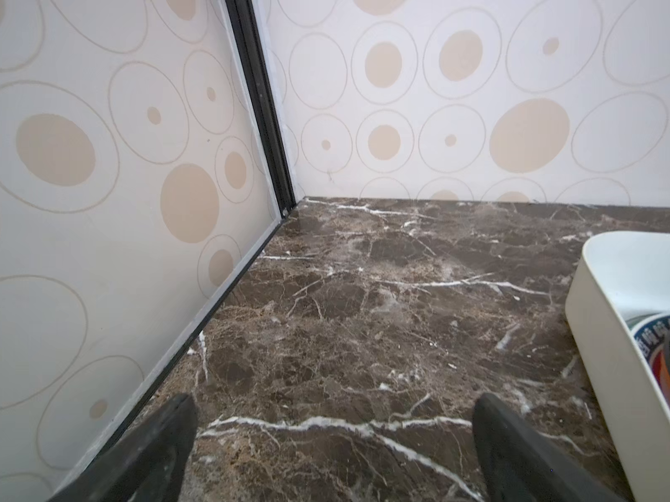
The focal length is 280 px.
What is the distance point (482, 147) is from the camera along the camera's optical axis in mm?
466

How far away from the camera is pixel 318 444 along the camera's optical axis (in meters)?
0.235

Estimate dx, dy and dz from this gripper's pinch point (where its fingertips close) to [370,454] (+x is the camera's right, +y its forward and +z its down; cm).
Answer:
(3.0, 13.1, 10.1)

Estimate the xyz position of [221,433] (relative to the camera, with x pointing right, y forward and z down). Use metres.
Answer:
(-0.102, 0.252, 0.153)

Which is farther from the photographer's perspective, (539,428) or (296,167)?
(296,167)

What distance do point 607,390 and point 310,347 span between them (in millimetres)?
253

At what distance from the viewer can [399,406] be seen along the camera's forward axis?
250 millimetres

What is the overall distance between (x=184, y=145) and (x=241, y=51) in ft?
0.651

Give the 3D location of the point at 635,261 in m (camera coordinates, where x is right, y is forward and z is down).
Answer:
(0.298, 0.280, 0.010)

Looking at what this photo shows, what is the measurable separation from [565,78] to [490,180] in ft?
0.507

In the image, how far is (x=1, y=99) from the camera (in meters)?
0.220

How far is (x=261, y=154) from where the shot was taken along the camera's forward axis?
54.9cm

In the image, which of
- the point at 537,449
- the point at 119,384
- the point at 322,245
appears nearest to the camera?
the point at 537,449

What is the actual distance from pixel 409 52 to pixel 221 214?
1.228ft

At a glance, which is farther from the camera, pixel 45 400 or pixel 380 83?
pixel 380 83

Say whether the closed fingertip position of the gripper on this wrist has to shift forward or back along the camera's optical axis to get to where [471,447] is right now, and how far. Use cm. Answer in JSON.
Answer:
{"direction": "forward", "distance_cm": 12.6}

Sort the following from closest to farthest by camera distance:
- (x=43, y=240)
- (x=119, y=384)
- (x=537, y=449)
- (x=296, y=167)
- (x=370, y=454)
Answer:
(x=537, y=449) → (x=370, y=454) → (x=43, y=240) → (x=119, y=384) → (x=296, y=167)

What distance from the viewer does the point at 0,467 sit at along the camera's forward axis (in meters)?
0.233

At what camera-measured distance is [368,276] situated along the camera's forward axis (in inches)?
15.06

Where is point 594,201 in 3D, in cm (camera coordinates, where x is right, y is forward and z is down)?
(42.0, 45.7, -7.5)

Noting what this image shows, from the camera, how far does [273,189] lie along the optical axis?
1.956ft

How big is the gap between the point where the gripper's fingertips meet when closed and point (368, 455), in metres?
0.168

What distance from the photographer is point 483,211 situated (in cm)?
46.8

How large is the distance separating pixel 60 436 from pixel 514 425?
1.277ft

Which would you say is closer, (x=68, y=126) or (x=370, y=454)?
(x=370, y=454)

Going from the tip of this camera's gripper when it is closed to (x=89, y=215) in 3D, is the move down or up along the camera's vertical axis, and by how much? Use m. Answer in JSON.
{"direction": "up", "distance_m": 0.085}

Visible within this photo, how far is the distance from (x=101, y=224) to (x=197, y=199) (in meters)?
0.134
